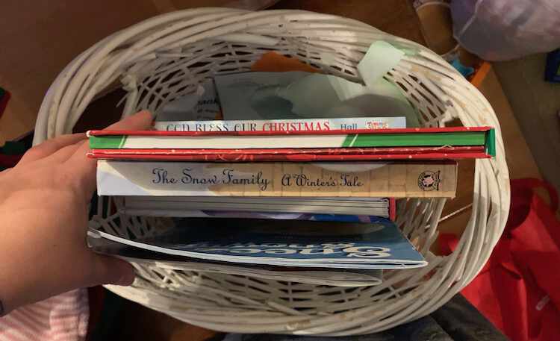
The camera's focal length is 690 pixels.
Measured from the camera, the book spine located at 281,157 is 41cm away.
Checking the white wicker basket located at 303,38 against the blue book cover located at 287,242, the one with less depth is the blue book cover.
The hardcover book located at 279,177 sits 44cm from the camera.
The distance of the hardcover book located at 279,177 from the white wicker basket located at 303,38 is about 20cm.
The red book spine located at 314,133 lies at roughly 41cm from the camera.
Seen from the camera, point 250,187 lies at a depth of 44cm.
